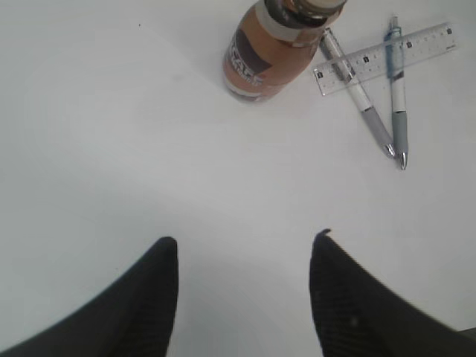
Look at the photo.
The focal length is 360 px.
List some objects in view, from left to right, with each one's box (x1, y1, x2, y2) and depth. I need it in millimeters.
1. brown glass bottle: [223, 0, 347, 100], 227 mm
2. clear plastic ruler: [313, 22, 457, 95], 357 mm
3. white and gray pen: [321, 28, 396, 158], 344 mm
4. white and gray pen: [386, 16, 408, 170], 364 mm

